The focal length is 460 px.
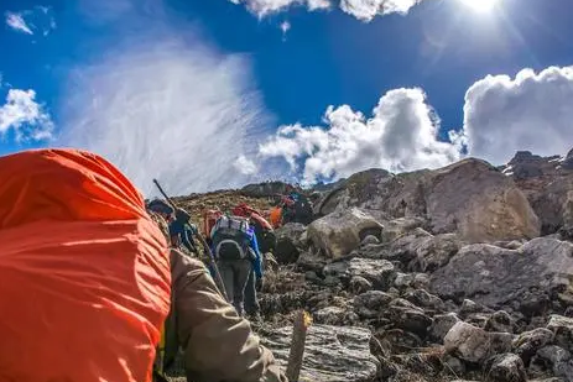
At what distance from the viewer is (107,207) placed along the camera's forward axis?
1.68 m

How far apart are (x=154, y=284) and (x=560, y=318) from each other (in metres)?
6.91

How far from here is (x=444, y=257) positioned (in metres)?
11.3

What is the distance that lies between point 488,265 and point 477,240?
4.32 meters

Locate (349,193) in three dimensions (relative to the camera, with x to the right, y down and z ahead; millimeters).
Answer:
(3221, 151, 23187)

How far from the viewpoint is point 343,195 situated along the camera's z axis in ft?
76.5

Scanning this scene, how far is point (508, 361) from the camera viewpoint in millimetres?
5456

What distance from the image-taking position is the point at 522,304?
8.54m

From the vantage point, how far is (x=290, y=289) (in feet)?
35.8

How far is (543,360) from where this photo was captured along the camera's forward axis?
5.69 m

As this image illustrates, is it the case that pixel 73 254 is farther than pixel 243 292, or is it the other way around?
pixel 243 292

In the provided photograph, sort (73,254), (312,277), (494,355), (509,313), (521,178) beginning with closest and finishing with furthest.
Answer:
(73,254)
(494,355)
(509,313)
(312,277)
(521,178)

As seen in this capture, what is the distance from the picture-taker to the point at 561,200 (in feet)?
50.7

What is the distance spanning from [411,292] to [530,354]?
3372 millimetres

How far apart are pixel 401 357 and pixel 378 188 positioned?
17107 millimetres

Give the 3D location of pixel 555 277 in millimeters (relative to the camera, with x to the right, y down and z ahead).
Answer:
(5262, 1704, 8767)

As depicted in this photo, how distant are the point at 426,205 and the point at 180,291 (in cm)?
1635

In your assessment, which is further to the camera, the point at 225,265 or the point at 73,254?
the point at 225,265

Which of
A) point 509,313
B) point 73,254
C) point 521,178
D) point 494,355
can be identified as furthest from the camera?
point 521,178

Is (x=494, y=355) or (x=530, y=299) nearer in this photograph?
(x=494, y=355)

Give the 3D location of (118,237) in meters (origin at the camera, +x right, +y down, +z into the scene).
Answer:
(-0.59, 0.17, 1.60)

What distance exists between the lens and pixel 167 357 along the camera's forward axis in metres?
1.89

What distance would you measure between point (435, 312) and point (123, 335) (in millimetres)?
8058
